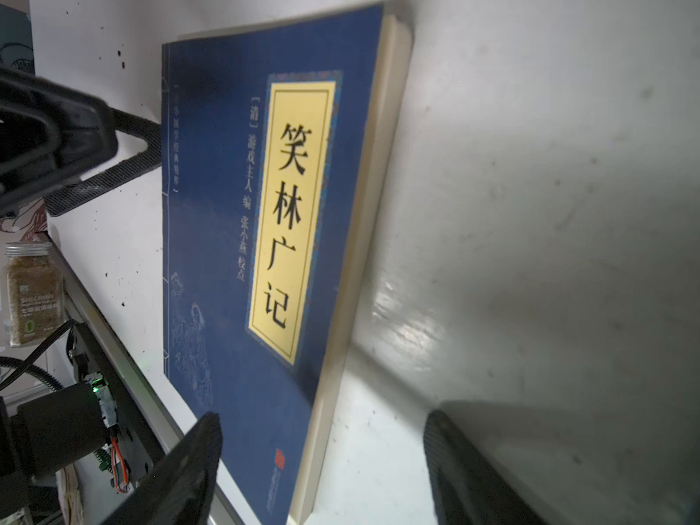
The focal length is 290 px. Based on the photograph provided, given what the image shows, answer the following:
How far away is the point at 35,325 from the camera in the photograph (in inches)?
12.76

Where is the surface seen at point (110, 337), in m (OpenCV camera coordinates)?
(-0.228, 0.067, 0.263)

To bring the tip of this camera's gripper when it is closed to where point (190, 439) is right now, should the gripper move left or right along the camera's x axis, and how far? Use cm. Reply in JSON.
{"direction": "left", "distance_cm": 3.3}

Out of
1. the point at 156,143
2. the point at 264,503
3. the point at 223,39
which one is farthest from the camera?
the point at 156,143

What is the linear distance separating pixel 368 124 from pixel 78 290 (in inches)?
15.25

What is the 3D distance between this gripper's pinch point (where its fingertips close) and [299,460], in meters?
0.031

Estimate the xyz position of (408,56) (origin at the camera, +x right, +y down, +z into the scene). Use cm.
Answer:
(1.6, -5.5, 8.5)

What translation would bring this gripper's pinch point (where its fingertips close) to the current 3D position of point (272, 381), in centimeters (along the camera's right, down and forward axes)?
(-2.2, -0.4, 2.2)

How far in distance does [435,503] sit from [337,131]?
106mm

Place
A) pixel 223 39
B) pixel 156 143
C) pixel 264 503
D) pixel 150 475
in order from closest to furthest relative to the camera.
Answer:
pixel 150 475
pixel 223 39
pixel 264 503
pixel 156 143

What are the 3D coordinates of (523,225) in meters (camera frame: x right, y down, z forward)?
(0.043, -0.009, 0.078)

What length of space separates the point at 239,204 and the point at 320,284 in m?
0.050

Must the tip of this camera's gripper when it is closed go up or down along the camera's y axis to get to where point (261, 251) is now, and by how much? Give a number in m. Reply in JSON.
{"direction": "up", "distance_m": 0.053}

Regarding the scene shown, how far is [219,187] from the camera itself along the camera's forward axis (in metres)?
0.123

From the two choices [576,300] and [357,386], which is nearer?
[576,300]

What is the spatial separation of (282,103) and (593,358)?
4.27 inches

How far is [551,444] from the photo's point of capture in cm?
8.3

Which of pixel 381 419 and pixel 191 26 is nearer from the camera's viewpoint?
pixel 381 419

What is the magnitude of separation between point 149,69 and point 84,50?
0.113 metres

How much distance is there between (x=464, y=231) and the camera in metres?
0.085

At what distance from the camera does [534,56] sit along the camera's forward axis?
0.071m

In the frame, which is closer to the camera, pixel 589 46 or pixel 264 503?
pixel 589 46

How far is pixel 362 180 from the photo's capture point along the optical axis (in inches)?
3.38

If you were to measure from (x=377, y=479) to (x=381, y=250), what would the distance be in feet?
0.272

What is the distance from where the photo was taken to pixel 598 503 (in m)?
0.080

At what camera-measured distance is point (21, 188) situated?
7.5cm

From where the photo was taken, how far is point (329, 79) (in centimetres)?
8.4
